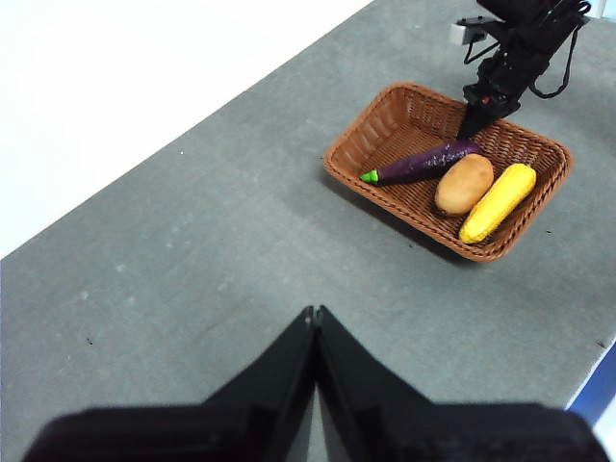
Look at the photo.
Give me the direct distance from the whole basket seen at x=385, y=197 to the spot at pixel x=83, y=305. In metres, please. -> 0.483
Identify whichever of the spot at pixel x=161, y=237 and the whole basket seen at x=385, y=197 lies farther from the camera. -> spot at pixel x=161, y=237
Between the spot at pixel x=326, y=144 and the spot at pixel x=509, y=331, which is nearer the lens? -> spot at pixel x=509, y=331
